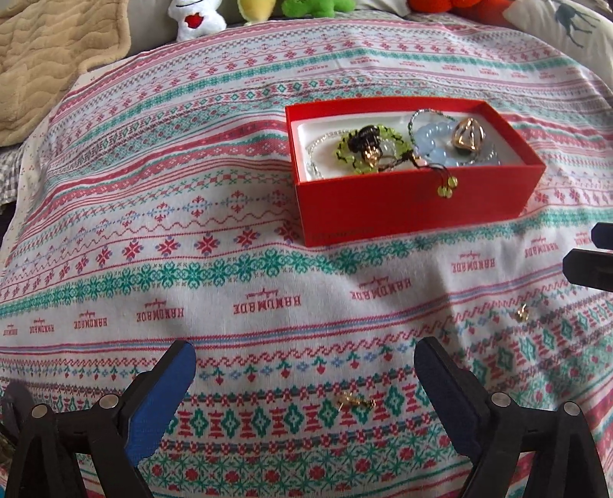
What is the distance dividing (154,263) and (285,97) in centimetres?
21.8

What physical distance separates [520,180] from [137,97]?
1.615 ft

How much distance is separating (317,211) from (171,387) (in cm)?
11.9

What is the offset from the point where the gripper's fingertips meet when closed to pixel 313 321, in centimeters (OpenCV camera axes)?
(0.4, 0.2, 3.0)

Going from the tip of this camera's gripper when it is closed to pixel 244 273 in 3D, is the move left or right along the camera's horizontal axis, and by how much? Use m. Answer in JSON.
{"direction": "left", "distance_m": 0.039}

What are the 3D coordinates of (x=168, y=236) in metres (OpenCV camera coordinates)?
(-0.101, -0.015, 0.189)

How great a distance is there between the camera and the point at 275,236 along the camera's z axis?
186mm

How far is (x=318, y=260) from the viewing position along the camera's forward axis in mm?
186

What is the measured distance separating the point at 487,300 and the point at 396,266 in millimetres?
67

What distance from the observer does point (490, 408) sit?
0.198ft

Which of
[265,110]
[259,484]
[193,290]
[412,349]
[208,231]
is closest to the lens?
[259,484]

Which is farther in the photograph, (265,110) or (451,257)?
(265,110)

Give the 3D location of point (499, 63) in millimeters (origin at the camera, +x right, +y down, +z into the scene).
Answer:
(332, -335, 312)

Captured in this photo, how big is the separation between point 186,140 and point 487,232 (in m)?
0.29

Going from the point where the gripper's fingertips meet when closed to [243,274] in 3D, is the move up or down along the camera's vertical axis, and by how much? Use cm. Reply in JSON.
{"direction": "up", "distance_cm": 2.5}

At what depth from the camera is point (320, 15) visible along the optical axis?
453 millimetres

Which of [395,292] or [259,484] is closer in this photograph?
[259,484]

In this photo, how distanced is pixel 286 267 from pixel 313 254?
0.92 inches

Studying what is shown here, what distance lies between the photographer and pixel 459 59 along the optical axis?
31.7 cm

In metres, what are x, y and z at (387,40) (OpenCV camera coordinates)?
(0.126, -0.340, 0.331)

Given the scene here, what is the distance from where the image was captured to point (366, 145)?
0.576ft

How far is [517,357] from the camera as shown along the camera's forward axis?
133mm

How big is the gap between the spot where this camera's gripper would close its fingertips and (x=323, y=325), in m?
0.03

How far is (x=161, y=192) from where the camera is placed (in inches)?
8.40

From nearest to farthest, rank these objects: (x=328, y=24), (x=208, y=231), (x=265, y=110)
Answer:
1. (x=208, y=231)
2. (x=265, y=110)
3. (x=328, y=24)

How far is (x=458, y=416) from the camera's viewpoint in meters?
0.07

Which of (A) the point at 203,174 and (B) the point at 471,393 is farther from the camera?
(A) the point at 203,174
